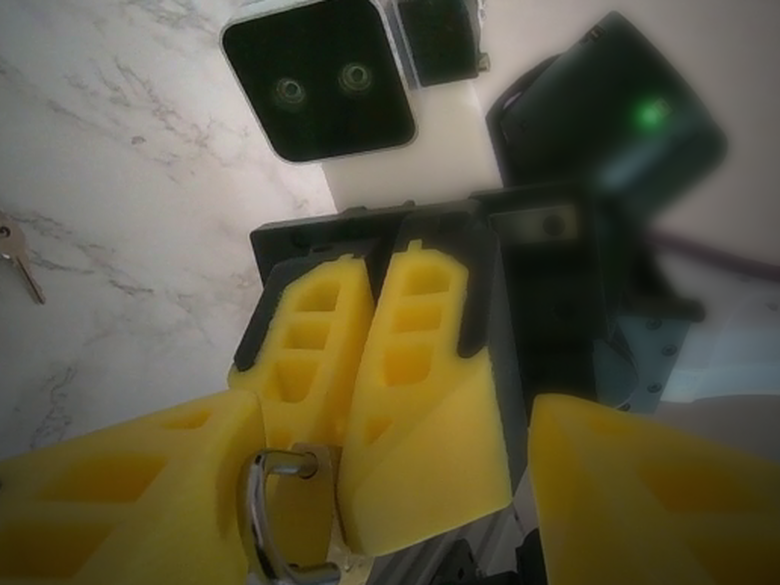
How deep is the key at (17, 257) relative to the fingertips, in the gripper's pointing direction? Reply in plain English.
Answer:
For the fingertips to be even with the key at (17, 257), the arm must advance 0.15 meters.
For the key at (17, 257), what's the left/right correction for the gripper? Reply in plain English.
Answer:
To be in line with the key at (17, 257), the fingertips should slide 0.17 meters left.
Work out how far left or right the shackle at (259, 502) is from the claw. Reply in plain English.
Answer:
I need to move sideways to line up with the shackle at (259, 502), and the move is 0.02 meters left.
